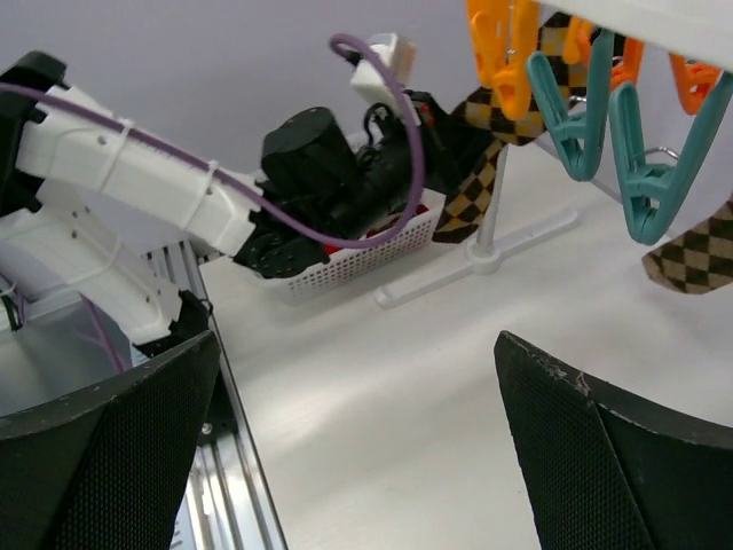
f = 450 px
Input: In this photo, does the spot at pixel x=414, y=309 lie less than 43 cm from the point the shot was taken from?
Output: Nope
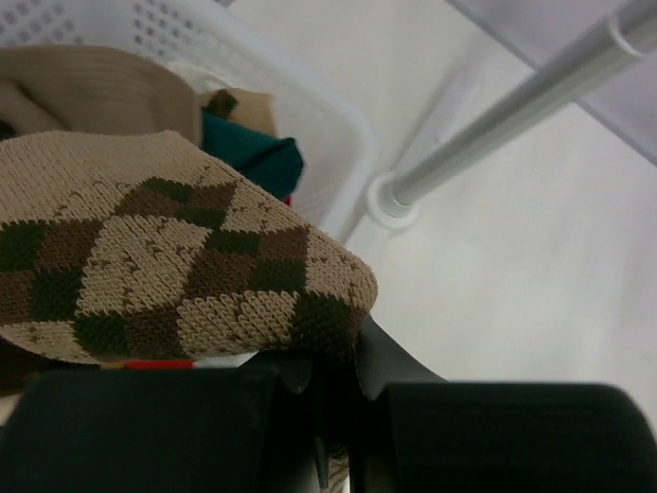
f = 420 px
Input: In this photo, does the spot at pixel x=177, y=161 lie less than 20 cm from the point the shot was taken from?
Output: Yep
